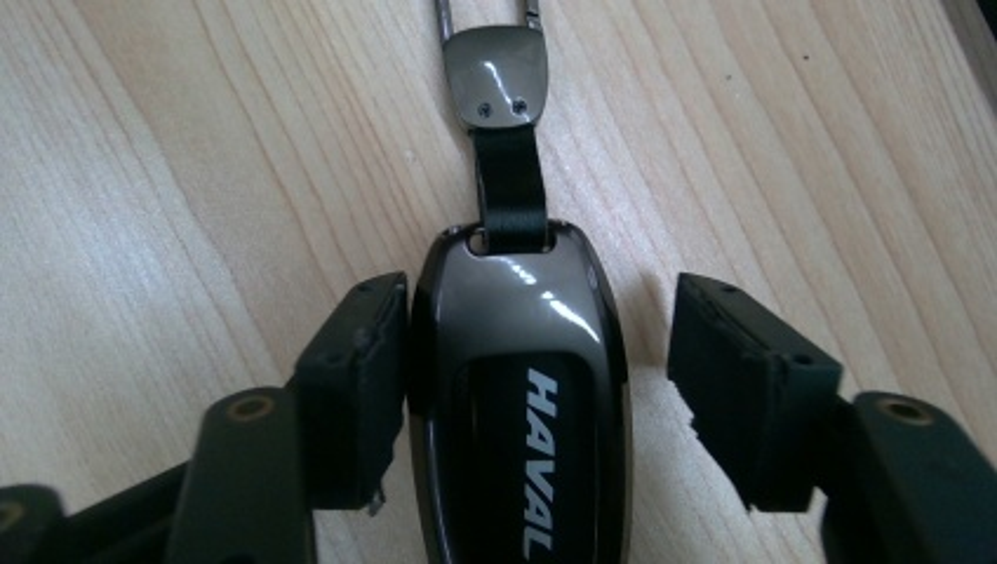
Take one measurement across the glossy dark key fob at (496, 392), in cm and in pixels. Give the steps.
Real size ≈ 3.5 cm
Edge pixels: (410, 392), (626, 392)
Size in pixels = 626 - 410 = 216 px
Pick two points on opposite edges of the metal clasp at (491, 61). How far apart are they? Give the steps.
Real size ≈ 2.1 cm
Edge pixels: (444, 68), (547, 54)
Size in pixels = √((547 - 444)² + (68 - 54)²) = 104 px
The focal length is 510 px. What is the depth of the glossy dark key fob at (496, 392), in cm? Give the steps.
Depth = focal length × real size / size in pixels = 510 × 3.5 / 216 = 8.3 cm
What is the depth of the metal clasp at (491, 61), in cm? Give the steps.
Depth = focal length × real size / size in pixels = 510 × 2.1 / 104 = 10.3 cm
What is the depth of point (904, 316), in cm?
11.3
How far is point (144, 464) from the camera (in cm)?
10.4
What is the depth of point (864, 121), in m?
0.113
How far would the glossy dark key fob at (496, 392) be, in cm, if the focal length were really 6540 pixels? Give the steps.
Depth = focal length × real size / size in pixels = 6540 × 3.5 / 216 = 106.0 cm
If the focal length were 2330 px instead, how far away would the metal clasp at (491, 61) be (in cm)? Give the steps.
Depth = focal length × real size / size in pixels = 2330 × 2.1 / 104 = 47.0 cm
